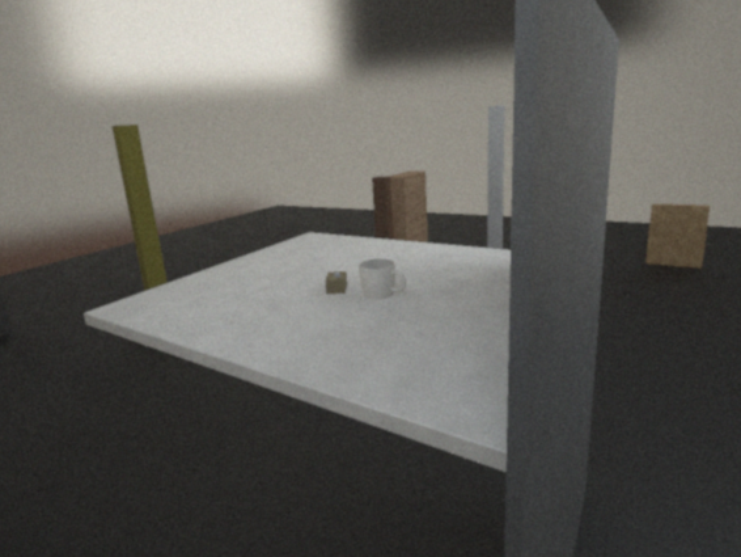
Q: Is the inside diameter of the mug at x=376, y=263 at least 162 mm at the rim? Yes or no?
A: No
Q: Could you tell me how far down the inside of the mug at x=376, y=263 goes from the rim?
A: 69 mm
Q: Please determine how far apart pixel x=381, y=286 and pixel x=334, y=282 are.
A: 123 mm
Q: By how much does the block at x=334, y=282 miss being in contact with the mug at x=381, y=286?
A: 39 mm
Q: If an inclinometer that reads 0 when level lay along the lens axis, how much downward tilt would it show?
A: 19°
